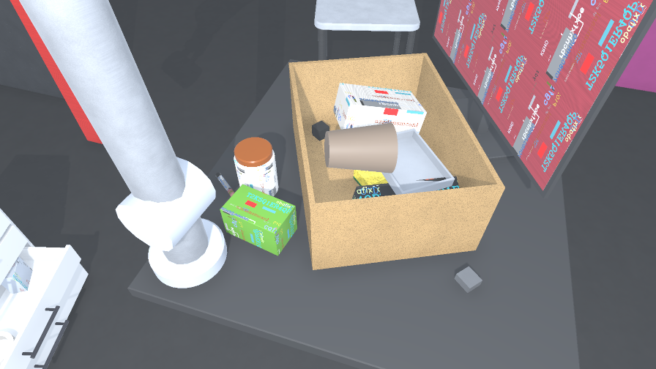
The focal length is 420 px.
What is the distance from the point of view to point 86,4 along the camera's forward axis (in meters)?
0.40

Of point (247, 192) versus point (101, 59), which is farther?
point (247, 192)

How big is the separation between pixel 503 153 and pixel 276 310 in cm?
59.9

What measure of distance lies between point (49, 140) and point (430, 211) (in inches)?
75.33

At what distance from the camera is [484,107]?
2.955ft

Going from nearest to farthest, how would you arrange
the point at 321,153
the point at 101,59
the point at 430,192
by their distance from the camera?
the point at 101,59, the point at 430,192, the point at 321,153

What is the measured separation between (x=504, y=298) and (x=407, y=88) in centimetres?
49.9

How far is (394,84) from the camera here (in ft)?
3.09

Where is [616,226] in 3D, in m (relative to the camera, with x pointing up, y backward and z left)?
(-0.160, -1.582, -1.099)

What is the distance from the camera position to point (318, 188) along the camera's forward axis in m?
0.86

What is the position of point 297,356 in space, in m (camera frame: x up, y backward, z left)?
(-0.516, -1.244, 0.091)

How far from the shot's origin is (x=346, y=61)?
882mm

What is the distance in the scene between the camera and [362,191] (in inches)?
28.39

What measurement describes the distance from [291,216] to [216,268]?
0.508 ft

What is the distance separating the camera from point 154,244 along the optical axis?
0.63 m

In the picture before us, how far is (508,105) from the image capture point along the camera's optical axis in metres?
0.81

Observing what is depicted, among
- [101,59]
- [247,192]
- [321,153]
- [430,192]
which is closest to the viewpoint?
[101,59]

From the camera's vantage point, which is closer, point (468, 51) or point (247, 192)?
point (247, 192)

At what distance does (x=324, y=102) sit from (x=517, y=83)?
40.3 centimetres

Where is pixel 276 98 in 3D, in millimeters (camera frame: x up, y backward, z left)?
(222, -1074, 133)

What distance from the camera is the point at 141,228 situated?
0.61 metres

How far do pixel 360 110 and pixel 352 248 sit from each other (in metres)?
0.26
